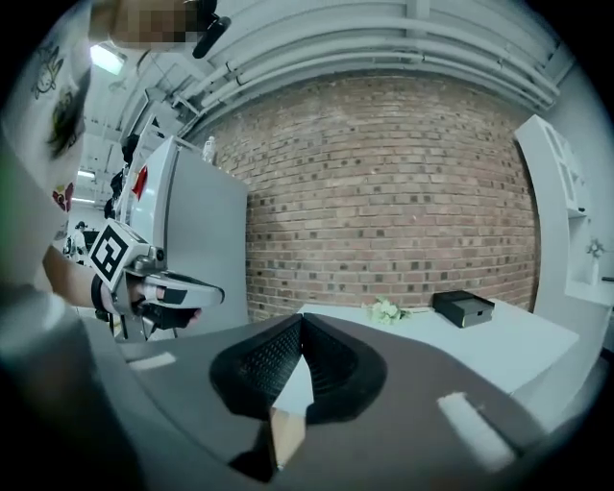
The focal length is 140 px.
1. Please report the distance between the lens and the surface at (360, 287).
roughly 740 mm
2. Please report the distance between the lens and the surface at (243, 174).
roughly 992 mm
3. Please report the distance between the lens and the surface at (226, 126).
roughly 1117 mm
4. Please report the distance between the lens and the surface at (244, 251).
roughly 887 mm
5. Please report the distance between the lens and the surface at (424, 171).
roughly 625 mm
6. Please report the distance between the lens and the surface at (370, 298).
roughly 724 mm
